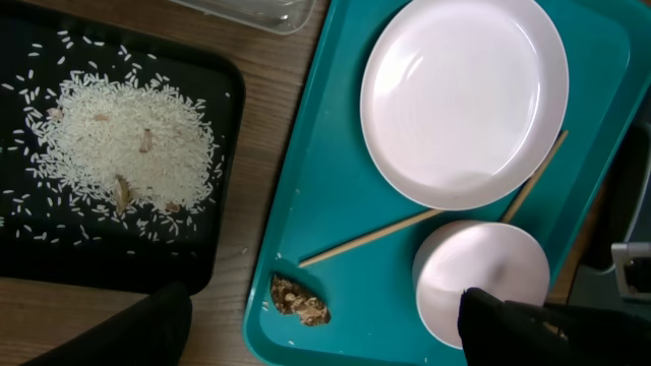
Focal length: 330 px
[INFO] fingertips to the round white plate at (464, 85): 12 cm right, then 2 cm up, then 23 cm forward
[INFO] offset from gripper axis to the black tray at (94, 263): 20 cm left, then 11 cm down
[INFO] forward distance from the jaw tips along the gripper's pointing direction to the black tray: 15 cm
